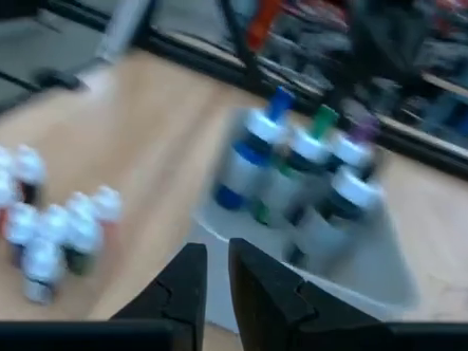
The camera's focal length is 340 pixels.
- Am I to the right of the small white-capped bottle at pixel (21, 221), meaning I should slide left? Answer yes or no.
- yes
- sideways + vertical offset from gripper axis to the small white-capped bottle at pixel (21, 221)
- left by 0.108 m, down by 0.033 m
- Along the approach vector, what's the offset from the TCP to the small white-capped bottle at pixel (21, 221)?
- roughly 0.088 m
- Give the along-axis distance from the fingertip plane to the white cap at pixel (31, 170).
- roughly 0.143 m
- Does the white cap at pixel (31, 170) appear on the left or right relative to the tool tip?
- left
